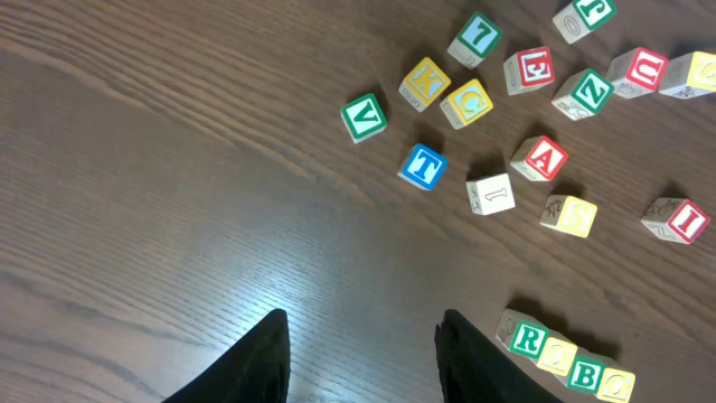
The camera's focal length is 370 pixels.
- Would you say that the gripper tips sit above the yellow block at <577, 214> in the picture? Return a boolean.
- false
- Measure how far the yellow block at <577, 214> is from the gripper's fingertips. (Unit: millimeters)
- 289 millimeters
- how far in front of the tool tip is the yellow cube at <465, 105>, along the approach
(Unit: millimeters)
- 239 millimeters
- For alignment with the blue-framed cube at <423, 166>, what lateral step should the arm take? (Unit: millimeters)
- right: 53 millimeters
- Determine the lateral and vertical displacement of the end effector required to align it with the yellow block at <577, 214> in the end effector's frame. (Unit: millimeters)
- right: 188 millimeters, down: 75 millimeters
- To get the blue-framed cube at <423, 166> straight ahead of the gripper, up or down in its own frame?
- down
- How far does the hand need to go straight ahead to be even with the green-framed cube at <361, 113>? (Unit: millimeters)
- 233 millimeters
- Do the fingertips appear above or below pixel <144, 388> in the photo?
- above
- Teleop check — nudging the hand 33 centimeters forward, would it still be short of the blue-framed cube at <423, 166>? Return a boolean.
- false
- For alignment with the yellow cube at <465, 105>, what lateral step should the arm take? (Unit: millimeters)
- right: 88 millimeters
